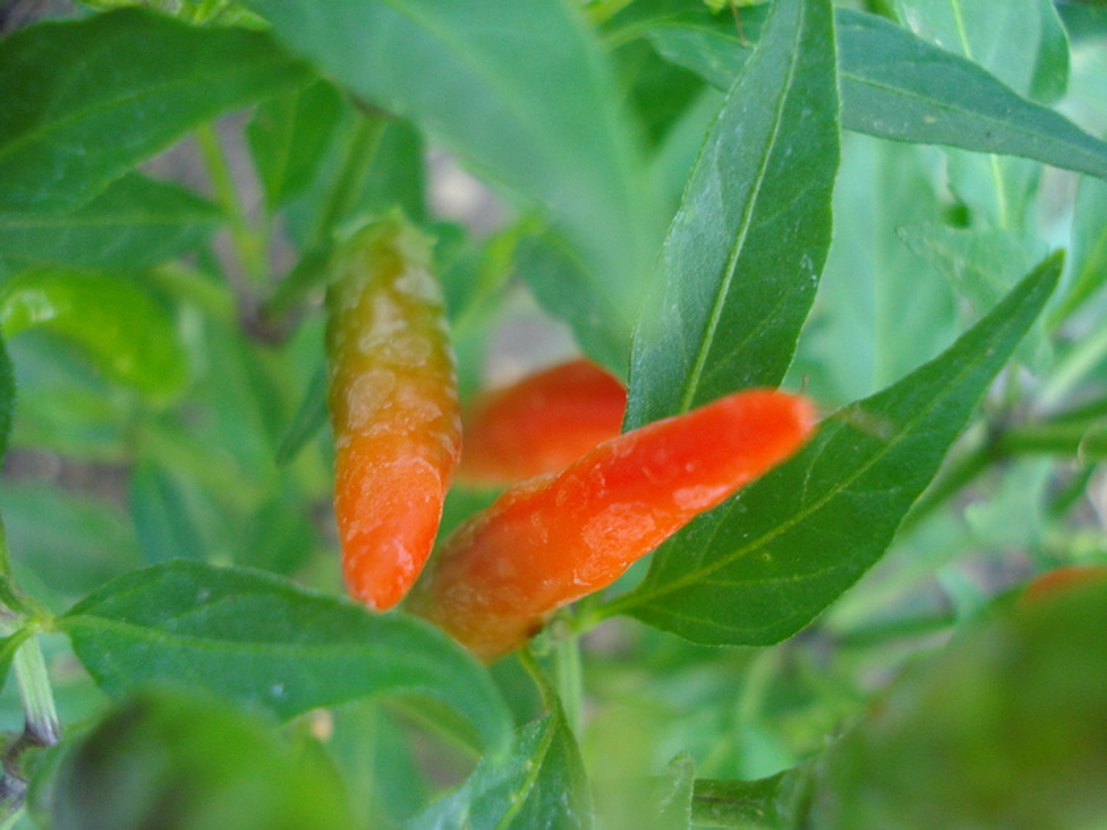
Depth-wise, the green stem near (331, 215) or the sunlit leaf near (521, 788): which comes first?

sunlit leaf

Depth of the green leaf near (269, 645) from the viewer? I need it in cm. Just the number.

10.3

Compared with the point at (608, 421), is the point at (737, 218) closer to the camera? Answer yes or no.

Yes.

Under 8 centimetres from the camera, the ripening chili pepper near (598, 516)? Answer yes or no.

No.

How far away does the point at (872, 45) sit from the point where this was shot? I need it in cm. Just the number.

12.0

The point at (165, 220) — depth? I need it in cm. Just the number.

15.1

